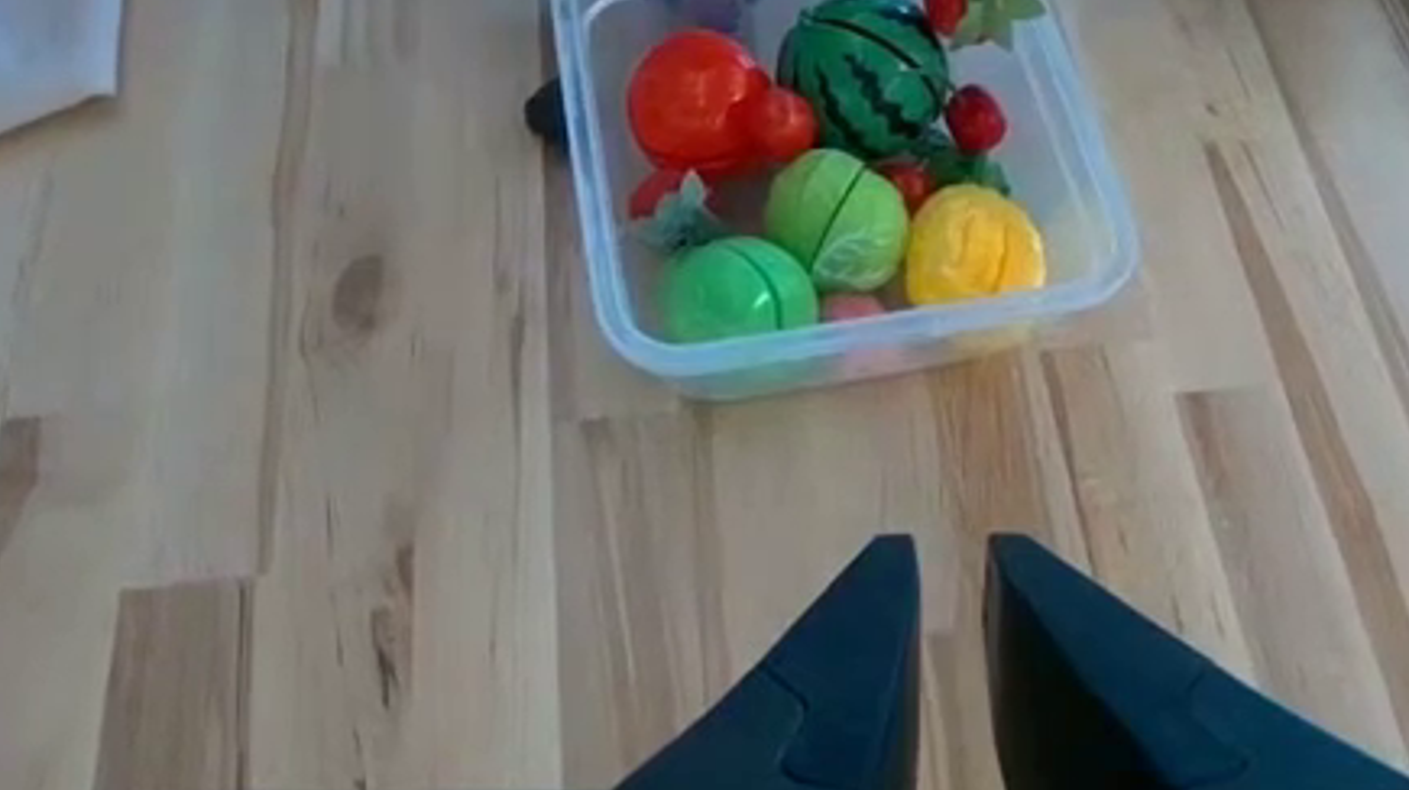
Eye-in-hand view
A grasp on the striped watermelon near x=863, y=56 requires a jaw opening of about 53 mm.
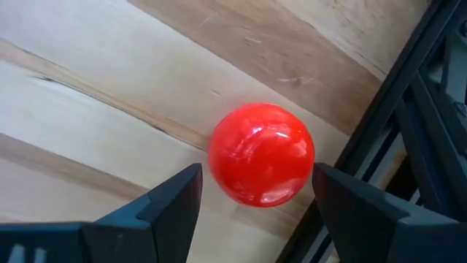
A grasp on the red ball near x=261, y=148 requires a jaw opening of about 50 mm.
